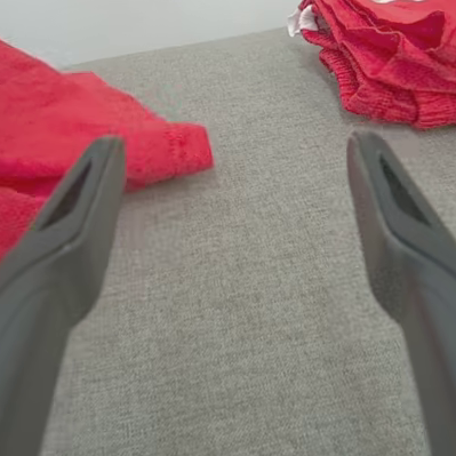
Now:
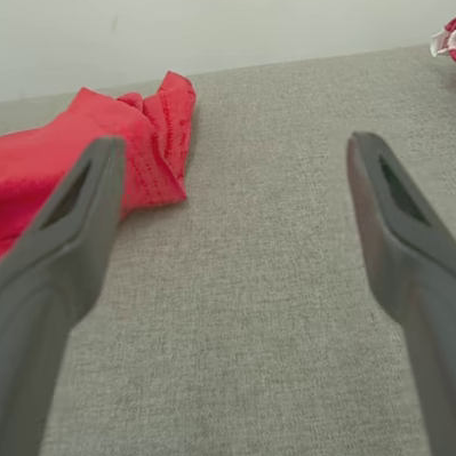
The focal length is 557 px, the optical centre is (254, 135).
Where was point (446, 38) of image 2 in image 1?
[298, 17]
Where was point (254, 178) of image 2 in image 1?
hidden
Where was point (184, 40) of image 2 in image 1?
[57, 32]
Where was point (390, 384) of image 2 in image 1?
[209, 370]
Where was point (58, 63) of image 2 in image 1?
out of view
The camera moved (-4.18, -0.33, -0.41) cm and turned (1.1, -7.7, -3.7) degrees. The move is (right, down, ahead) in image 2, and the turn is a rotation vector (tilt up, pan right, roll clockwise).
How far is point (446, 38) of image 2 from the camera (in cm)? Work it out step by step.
Match in image 1: (298, 17)
Lens distortion: small
With the camera's turn undone = (298, 17) rotated by (-1.1, 7.7, 3.7) degrees = (382, 31)
Disparity in x = 382 − 446 = -64 px
Pixels from centre = 382 − 254 = 128 px
Depth = (focal length × move right − pixels from centre × move ahead) / disparity = (557 × (-4.18) − 128 × (-0.41)) / (-64) = (-2328.26 − (-52.48)) / (-64) = -2275.78 / (-64) = 35.6 cm
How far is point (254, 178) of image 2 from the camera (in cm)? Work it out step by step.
Match in image 1: hidden, so can't triangulate
Depth ≈ 29.3 cm
